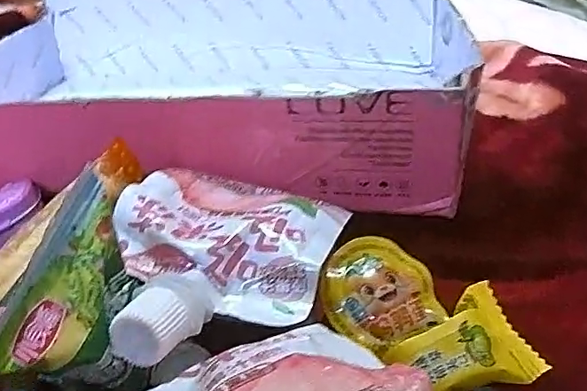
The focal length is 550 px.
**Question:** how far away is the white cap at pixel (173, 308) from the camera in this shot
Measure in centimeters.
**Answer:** 13.6 centimeters

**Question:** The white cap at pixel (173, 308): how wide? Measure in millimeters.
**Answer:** 17 millimeters

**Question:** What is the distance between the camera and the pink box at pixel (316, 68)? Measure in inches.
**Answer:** 13.5 inches

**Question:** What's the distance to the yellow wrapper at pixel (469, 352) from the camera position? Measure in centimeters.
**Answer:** 13.4 centimeters

